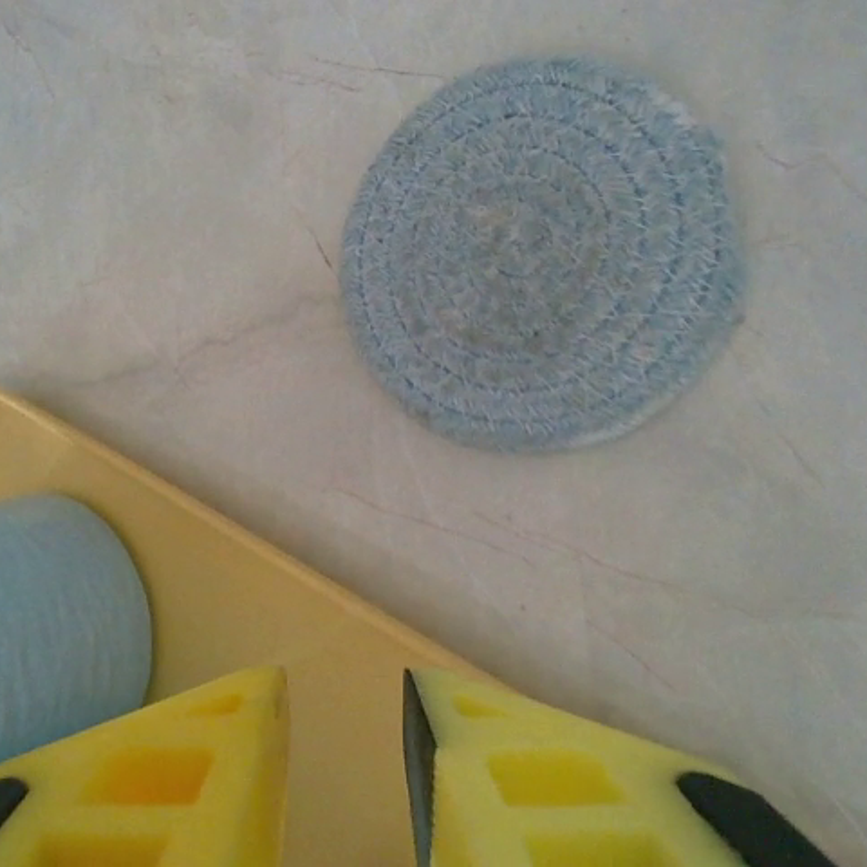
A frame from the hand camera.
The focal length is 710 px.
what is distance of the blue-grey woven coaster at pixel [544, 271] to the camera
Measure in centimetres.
19.1 cm

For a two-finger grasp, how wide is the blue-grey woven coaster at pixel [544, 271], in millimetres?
105 mm

